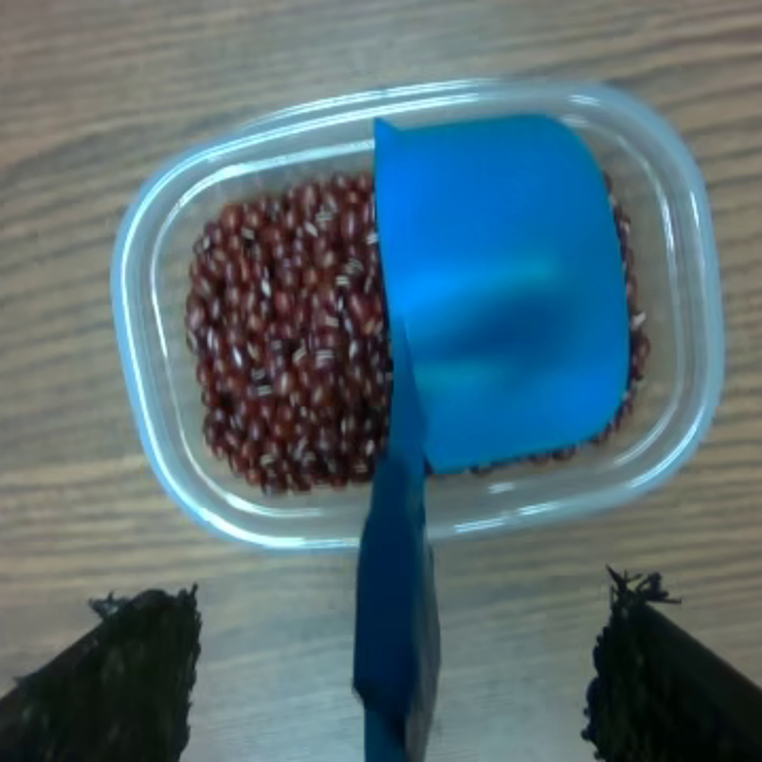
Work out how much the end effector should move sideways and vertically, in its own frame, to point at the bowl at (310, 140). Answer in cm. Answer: 2.5 cm left; 5.3 cm up
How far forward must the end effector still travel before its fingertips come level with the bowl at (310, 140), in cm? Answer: ~11.6 cm
